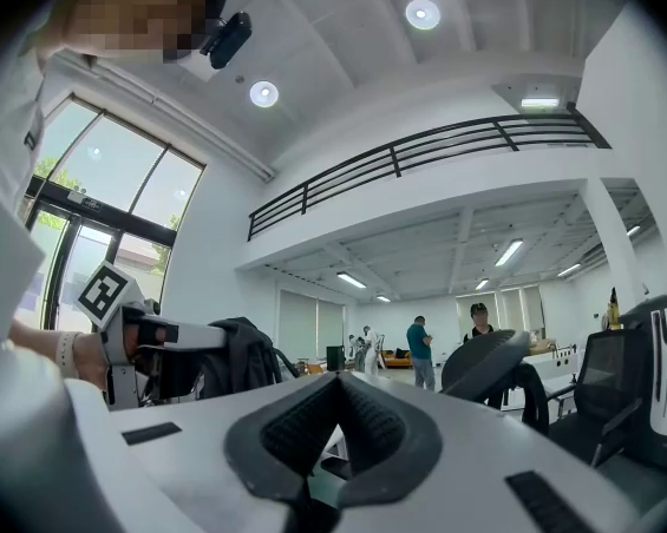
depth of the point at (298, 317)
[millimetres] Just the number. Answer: 4469
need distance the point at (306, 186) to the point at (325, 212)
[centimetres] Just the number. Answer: 100.3
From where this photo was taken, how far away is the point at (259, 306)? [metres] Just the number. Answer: 3.582
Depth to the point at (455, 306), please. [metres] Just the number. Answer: 5.059
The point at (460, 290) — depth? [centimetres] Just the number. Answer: 497.8
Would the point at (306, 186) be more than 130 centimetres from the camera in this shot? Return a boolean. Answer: True
